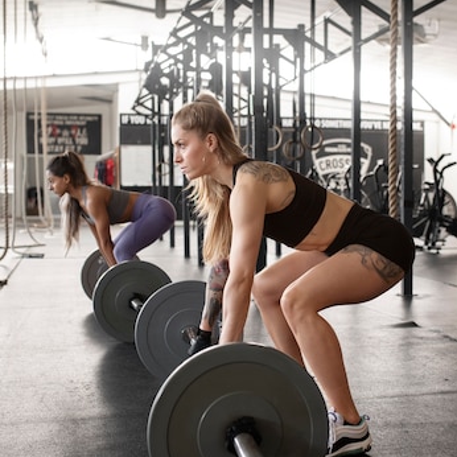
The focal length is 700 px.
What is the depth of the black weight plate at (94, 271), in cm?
368.1
